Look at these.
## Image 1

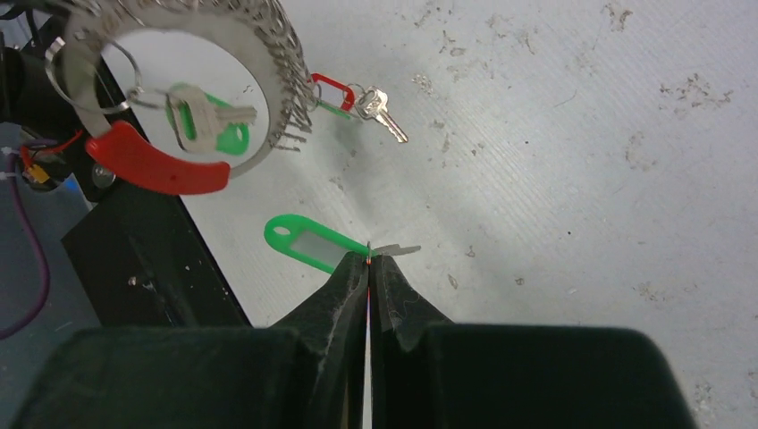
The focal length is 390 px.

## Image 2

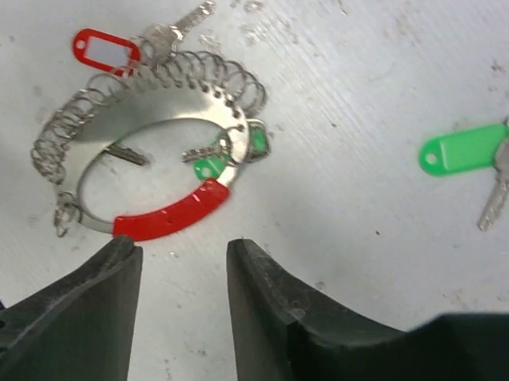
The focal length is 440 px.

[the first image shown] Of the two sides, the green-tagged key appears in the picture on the left.
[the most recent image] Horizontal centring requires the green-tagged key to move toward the left.
